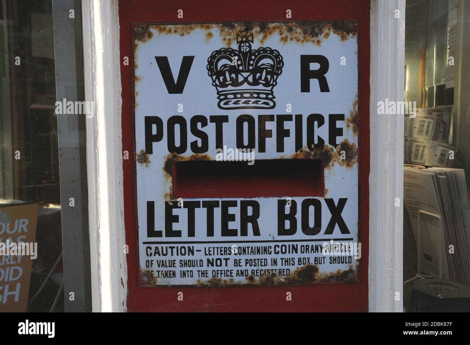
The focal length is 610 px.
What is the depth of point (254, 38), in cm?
79.6
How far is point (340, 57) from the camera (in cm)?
79.9
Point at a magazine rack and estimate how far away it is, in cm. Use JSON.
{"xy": [419, 247], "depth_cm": 101.1}
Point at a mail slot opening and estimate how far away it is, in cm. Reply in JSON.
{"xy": [248, 179], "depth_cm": 85.3}
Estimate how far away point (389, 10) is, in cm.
78.0
